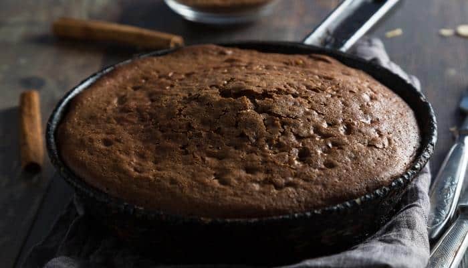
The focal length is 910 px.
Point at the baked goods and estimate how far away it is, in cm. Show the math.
Pixel: (237, 133)
Opposite edges: (57, 133), (418, 133)
Size in pixels = 418 - 57 = 361 px
Physical size ≈ 18.5 cm
Depth = focal length × physical size / size in pixels = 910 × 18.5 / 361 = 46.6 cm
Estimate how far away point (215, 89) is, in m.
0.49
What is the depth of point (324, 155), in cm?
45.3
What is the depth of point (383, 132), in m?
0.47
